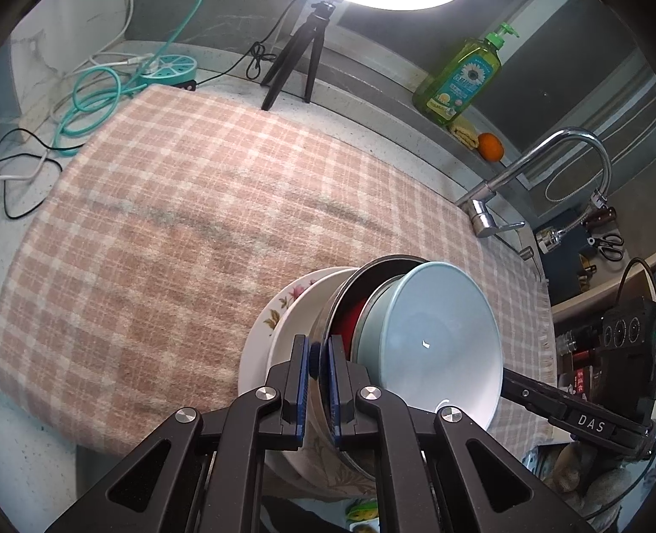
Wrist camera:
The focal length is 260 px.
(1) Point to the plaid cloth.
Solution: (176, 213)
